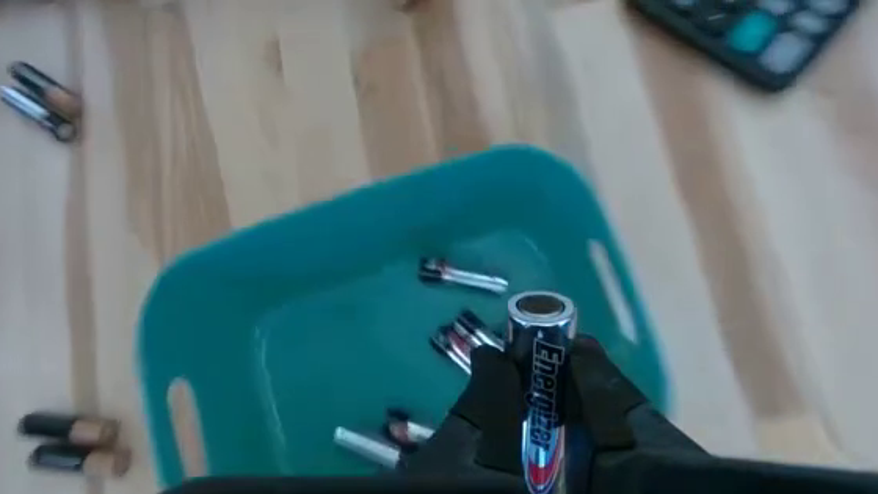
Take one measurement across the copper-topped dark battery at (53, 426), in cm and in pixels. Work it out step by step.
Actual size ≈ 5.3 cm
Opposite edges: (19, 423), (116, 434)
Apparent size = √((116 - 19)² + (434 - 423)²) = 98 px
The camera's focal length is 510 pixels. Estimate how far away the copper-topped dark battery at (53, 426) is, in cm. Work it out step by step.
Depth = focal length · actual size / apparent size = 510 · 5.3 / 98 = 27.6 cm
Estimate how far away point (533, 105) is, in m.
0.31
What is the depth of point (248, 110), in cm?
32.5
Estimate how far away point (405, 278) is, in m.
0.29
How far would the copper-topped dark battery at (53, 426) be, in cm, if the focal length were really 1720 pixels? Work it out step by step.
Depth = focal length · actual size / apparent size = 1720 · 5.3 / 98 = 93.0 cm
